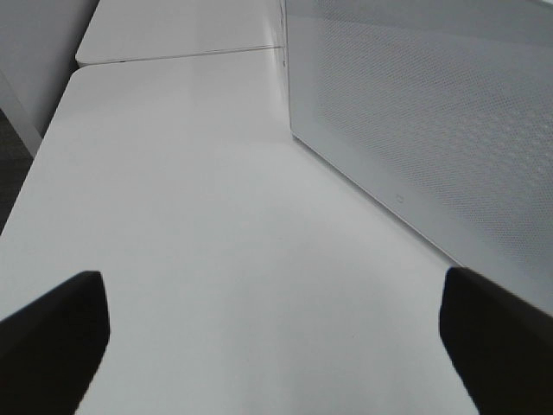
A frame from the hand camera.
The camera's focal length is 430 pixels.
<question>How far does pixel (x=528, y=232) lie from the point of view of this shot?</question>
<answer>From where the picture was taken, pixel (x=528, y=232) is about 0.312 m away.</answer>
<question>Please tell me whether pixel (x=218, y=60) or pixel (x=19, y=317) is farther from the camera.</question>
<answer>Comparing pixel (x=19, y=317) and pixel (x=218, y=60), the more distant object is pixel (x=218, y=60).</answer>
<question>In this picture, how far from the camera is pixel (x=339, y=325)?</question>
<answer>The range from the camera to pixel (x=339, y=325) is 0.373 m.</answer>
